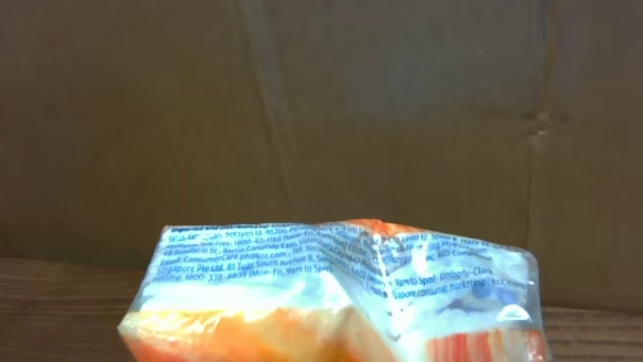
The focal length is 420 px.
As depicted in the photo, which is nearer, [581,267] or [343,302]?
[343,302]

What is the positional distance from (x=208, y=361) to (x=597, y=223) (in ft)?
0.75

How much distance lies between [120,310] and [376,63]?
0.905 feet

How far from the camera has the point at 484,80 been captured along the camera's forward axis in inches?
7.83

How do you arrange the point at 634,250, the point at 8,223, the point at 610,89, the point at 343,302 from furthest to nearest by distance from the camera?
the point at 8,223, the point at 634,250, the point at 610,89, the point at 343,302

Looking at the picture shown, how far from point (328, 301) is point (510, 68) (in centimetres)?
17.0

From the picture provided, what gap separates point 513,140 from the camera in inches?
8.25

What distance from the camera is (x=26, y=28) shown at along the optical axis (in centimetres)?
27.5

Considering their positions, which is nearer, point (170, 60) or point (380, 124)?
point (380, 124)

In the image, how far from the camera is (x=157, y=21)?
0.24 meters

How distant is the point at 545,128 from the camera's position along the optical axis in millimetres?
201

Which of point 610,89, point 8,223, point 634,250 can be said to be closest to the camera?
point 610,89

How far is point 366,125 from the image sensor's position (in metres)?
0.23

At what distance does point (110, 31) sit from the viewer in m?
0.25

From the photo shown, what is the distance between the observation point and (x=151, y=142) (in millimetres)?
292

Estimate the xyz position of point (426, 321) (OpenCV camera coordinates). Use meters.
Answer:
(0.017, 0.022, 0.065)

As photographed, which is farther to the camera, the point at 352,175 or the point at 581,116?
the point at 352,175

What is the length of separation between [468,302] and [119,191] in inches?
12.68

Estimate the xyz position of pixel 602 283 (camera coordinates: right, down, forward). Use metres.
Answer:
(0.167, 0.061, 0.236)

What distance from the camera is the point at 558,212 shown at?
22.1 centimetres

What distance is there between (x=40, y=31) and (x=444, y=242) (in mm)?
302

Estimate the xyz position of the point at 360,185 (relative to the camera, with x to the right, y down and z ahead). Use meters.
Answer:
(0.024, 0.003, 0.254)

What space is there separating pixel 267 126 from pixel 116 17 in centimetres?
10.7
